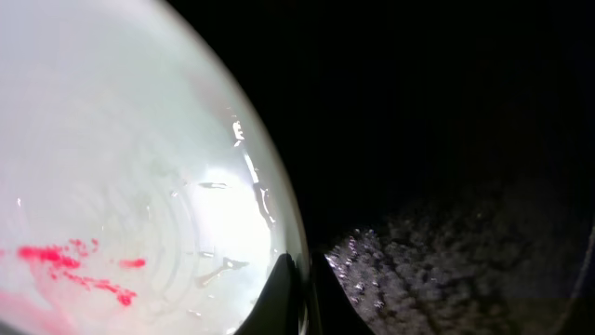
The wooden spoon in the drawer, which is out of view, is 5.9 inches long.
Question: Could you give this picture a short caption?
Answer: A shiny, smeared dish sits beside a dark, speckled surface.

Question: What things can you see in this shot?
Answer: There is a glossy pale dish with reddish-pink marks, dark gripper tips at the bottom, and a dark area with a grey speckled patch.

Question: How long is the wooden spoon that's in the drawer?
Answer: The wooden spoon in the drawer is 5.9 inches long.

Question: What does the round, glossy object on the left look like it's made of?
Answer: Glazed ceramic or smooth plastic

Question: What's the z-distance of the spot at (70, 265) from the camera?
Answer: The camera is 12.6 centimeters from the spot at (70, 265).

